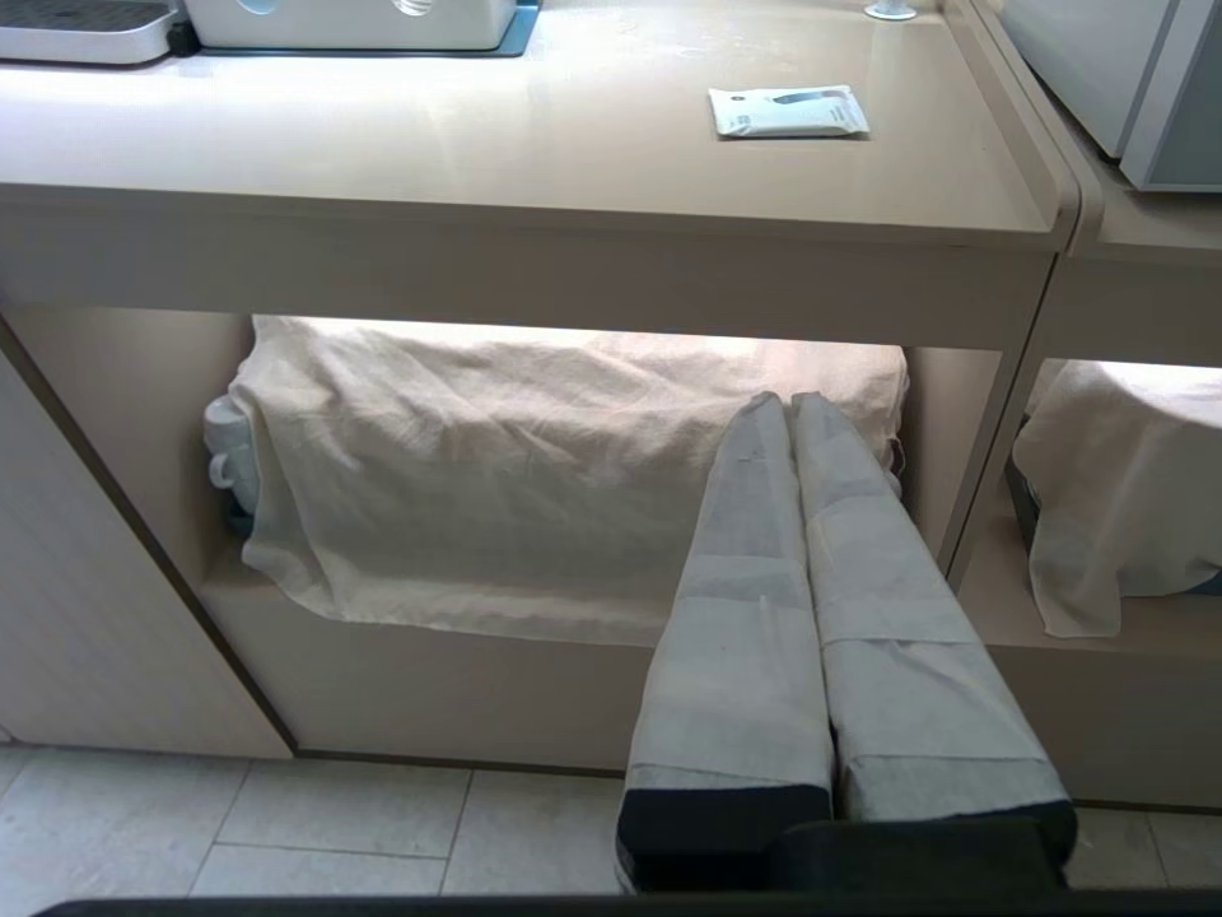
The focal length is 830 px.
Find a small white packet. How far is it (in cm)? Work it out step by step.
Position in the image: (815, 110)
Endpoints: (715, 115), (861, 110)
Apparent span = √((861 − 715)² + (115 − 110)²) = 146 px
Real span ≈ 12.1 cm
Distance from the camera = focal length × real span ÷ apparent span = 830 × 12.1 ÷ 146 = 68.8 cm
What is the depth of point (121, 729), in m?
1.16
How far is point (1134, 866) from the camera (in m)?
1.13
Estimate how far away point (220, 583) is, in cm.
94.6
